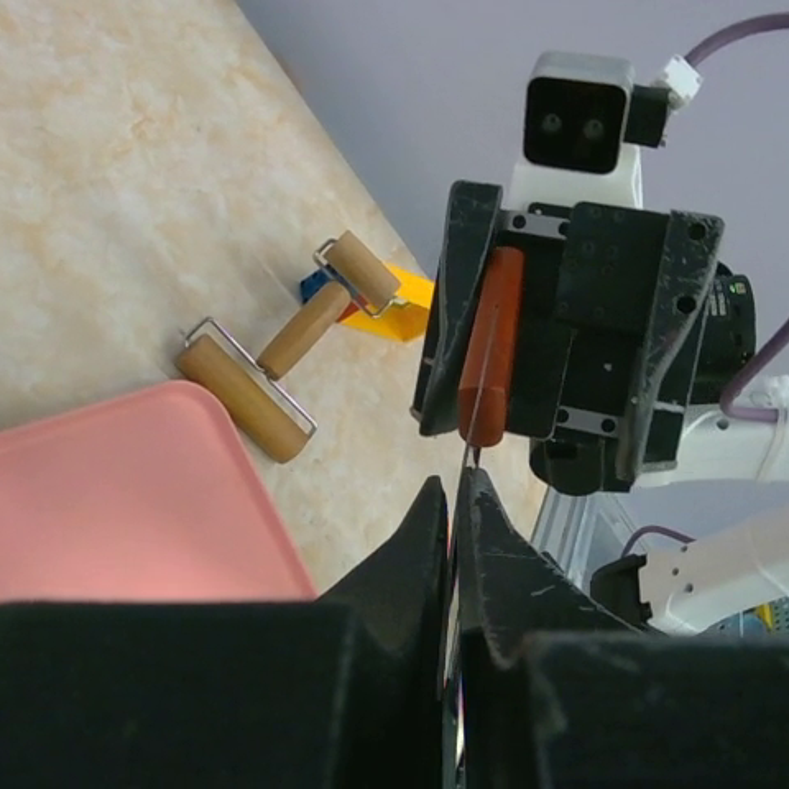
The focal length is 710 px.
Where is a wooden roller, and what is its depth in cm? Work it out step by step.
Position in the image: (354, 262)
Endpoints: (335, 243), (392, 300)
Span in the image = sqrt((392 - 335)^2 + (300 - 243)^2) = 81 px
Physical span ≈ 6.2 cm
Depth = focal length * physical span / span in the image = 710 * 6.2 / 81 = 54.3 cm
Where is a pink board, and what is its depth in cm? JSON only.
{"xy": [102, 505], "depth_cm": 41.0}
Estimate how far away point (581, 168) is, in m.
0.304
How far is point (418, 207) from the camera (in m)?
0.837
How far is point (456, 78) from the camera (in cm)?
74.6
